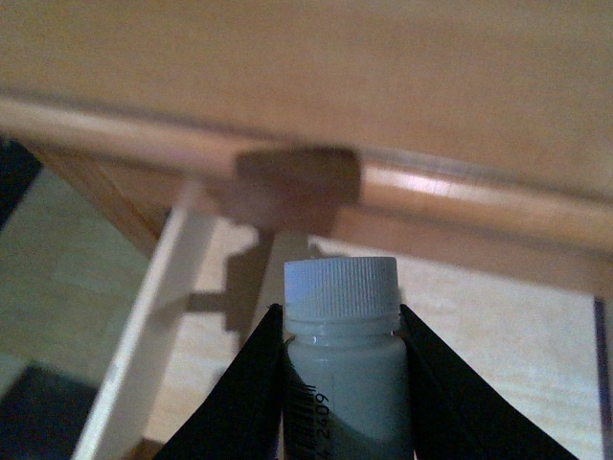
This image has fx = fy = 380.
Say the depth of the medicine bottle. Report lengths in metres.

~0.076m

